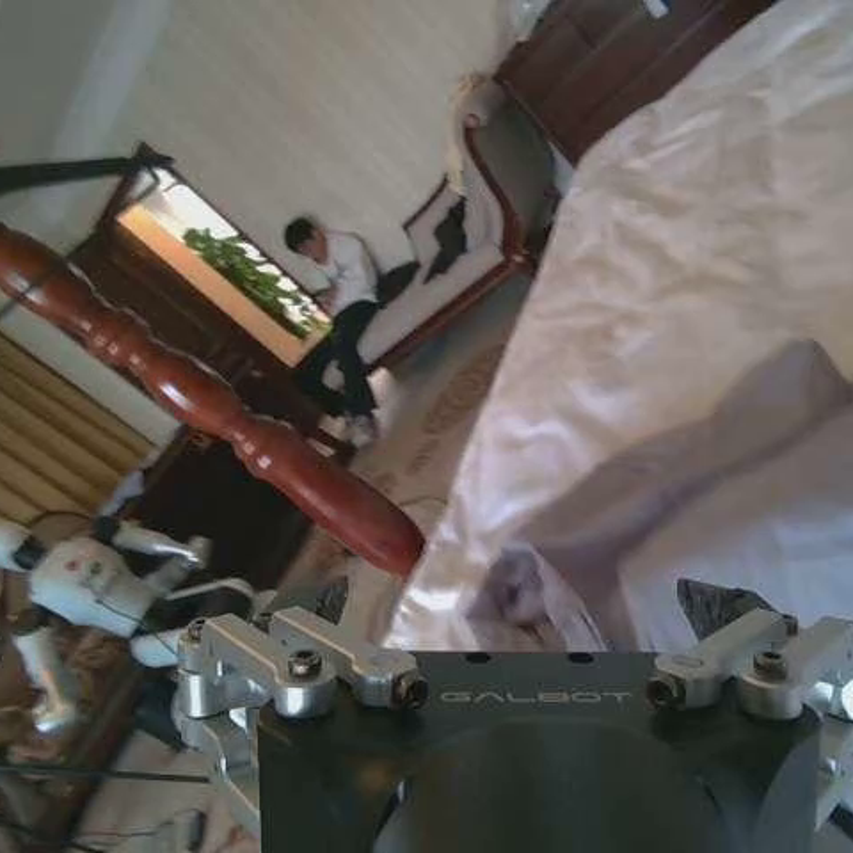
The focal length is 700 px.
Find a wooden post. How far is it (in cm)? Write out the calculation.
Position in the image: (358, 516)
Opposite edges: (174, 414), (208, 368)
Size in pixels = sqrt((208 - 174)**2 + (414 - 368)**2) = 57 px
Actual size ~ 7.9 cm
Distance from the camera = focal length * actual size / size in pixels = 700 * 7.9 / 57 = 97.0 cm
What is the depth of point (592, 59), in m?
2.89
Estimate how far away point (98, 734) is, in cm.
310.9
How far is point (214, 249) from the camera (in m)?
4.98
